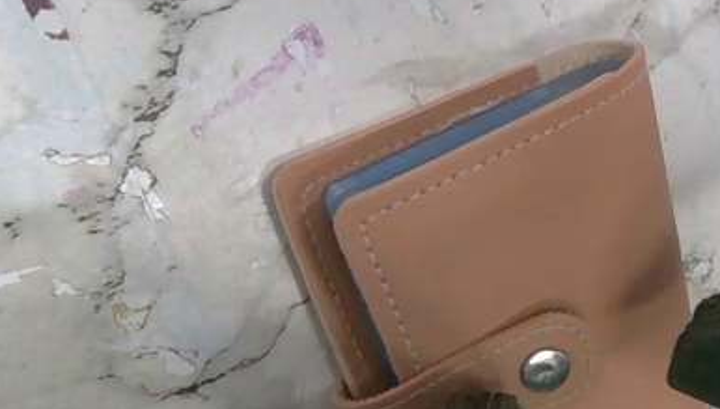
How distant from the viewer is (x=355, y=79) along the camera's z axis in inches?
5.73

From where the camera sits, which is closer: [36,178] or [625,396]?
[36,178]

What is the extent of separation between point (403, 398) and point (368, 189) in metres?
0.037

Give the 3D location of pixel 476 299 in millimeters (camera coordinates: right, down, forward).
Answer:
(21, 17, 143)

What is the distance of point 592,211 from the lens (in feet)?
0.491

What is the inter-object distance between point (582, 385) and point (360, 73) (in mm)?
72

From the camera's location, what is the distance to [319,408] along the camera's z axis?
152 mm

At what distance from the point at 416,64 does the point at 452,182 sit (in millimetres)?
26

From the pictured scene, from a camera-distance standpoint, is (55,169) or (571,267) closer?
(55,169)

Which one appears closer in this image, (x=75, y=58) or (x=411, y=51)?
(x=75, y=58)

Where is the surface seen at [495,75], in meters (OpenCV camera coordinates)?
(0.026, -0.025, 0.158)

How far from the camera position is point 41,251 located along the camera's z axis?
128mm

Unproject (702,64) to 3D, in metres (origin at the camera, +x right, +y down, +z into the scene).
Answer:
(0.080, -0.034, 0.184)

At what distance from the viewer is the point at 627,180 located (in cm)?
15.3

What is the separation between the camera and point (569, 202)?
14.7 cm

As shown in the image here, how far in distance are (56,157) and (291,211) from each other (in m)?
0.035

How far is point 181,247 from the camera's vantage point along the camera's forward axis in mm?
137

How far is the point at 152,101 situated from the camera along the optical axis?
0.432 ft

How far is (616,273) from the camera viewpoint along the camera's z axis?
0.155m

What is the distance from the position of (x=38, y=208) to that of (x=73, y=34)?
0.025 m

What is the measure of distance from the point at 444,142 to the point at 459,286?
2.5 centimetres
